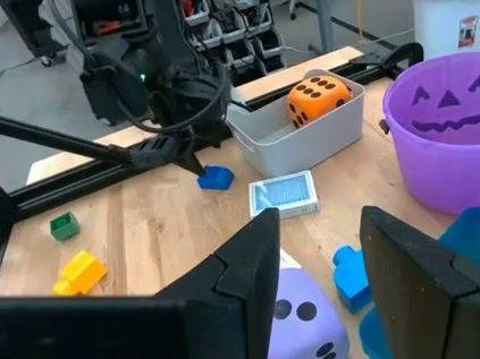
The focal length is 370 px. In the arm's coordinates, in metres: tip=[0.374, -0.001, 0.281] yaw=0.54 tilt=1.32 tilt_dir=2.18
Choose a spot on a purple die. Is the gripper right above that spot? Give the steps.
Purple die: at (310, 338)
Going straight down, the gripper lands: below the image
Offset right in the image ≈ -0.041 m
Offset up in the image ≈ 0.072 m
Image right, in the arm's axes = (cos(yaw), sin(yaw)) = (cos(0.54), sin(0.54)) = (0.858, 0.514)
Image up, in the arm's axes = (-sin(yaw), cos(yaw)) = (-0.514, 0.858)
Move = offset right · image right + offset up · image up = -0.041 · (0.858, 0.514) + 0.072 · (-0.514, 0.858) = (-0.072, 0.041) m
Goal = tip + move = (0.374, -0.001) + (-0.072, 0.041) = (0.302, 0.040) m
Distance to move = √((-0.072)² + 0.041²) = 0.083 m
Lined up (within 0.02 m)? 0.083 ≥ 0.02, so no
